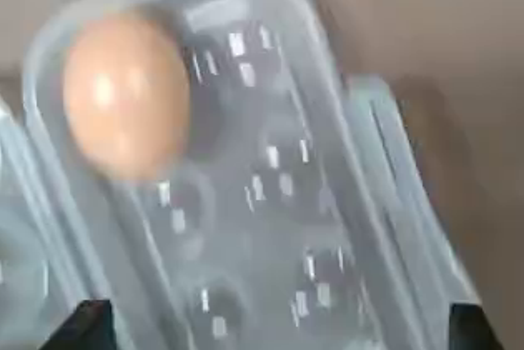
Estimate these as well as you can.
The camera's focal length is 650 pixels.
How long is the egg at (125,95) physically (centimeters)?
I'd put the egg at (125,95) at 6.1 cm.
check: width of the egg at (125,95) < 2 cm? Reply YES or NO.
NO.
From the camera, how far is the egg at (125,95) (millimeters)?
209 mm from the camera.
